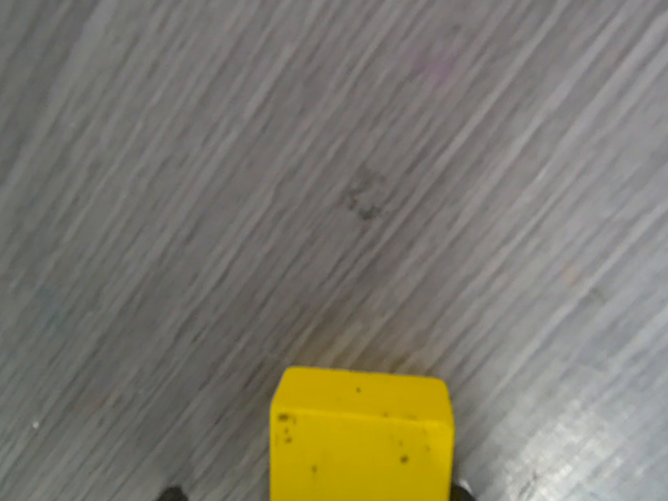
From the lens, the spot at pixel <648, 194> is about 8 cm away.
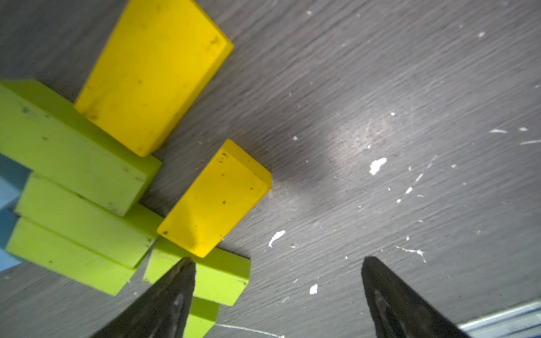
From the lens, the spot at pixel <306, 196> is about 11 cm away.
